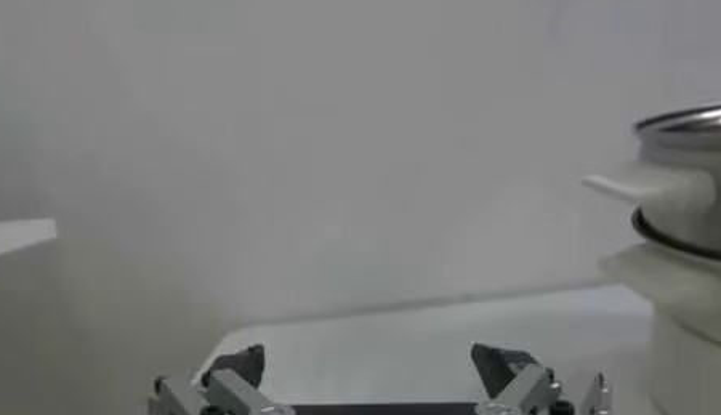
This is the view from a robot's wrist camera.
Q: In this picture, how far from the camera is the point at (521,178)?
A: About 26.2 inches
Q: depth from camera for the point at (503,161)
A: About 26.2 inches
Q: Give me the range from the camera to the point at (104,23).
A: About 26.7 inches
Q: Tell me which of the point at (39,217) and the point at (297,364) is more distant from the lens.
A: The point at (39,217)
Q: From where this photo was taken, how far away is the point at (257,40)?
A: About 26.2 inches
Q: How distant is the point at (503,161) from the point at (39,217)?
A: About 25.4 inches
